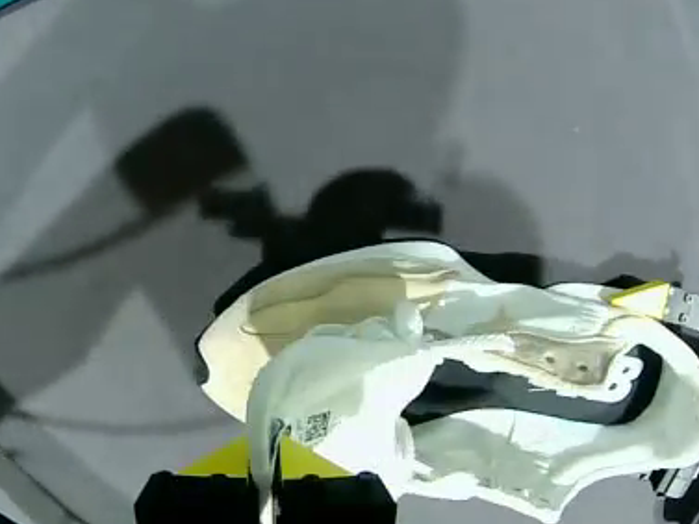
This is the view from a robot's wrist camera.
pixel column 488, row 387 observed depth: 23.1 cm
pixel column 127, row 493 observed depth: 26.5 cm
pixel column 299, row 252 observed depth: 22.7 cm
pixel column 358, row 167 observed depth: 21.7 cm
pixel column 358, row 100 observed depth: 21.1 cm
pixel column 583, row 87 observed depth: 20.3 cm
